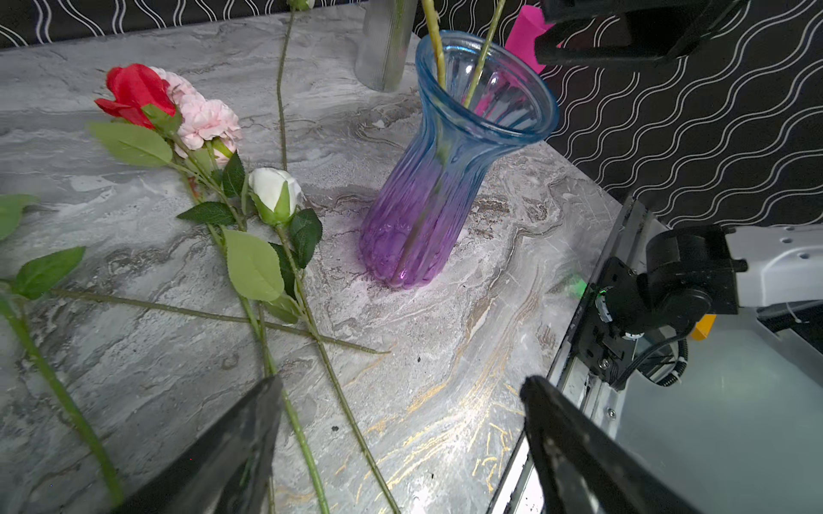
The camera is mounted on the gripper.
(1) Sorting detections by x descending, would the white flower at (267,179) come before or after an object sitting exactly at the image centre?
Solution: After.
(2) Should the gripper head left in the camera's view if it wants to get sideways closer to the white flower at (267,179)?
Solution: Yes.
